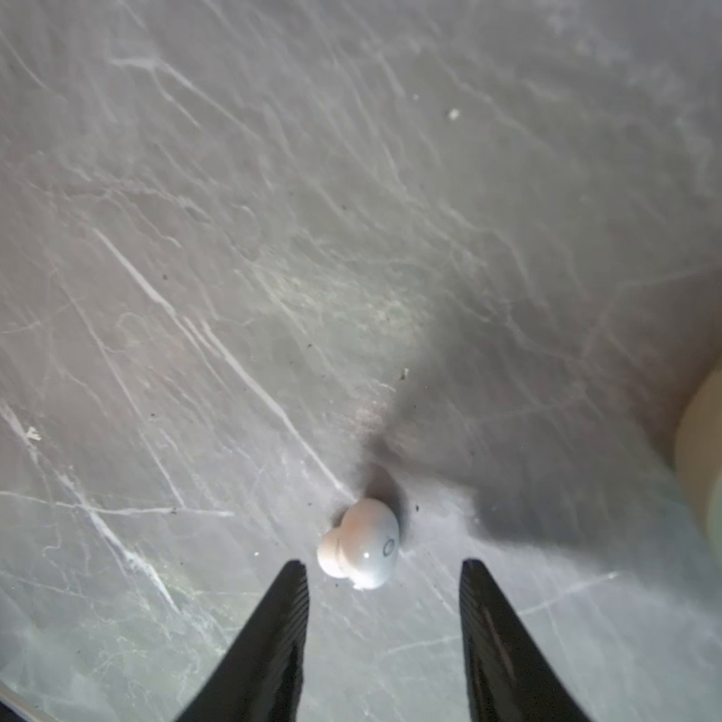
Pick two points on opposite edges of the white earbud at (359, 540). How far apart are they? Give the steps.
Physical span: about 1.8 cm
Opposite edges: (334, 528), (396, 558)
Span in the image = sqrt((396 - 334)^2 + (558 - 528)^2) = 69 px
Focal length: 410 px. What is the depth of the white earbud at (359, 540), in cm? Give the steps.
Distance = focal length * physical span / span in the image = 410 * 1.8 / 69 = 10.7 cm
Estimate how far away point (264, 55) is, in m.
0.087
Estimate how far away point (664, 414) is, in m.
0.083
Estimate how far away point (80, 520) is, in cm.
16.3
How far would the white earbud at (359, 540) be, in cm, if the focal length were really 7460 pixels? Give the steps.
Distance = focal length * physical span / span in the image = 7460 * 1.8 / 69 = 194.6 cm
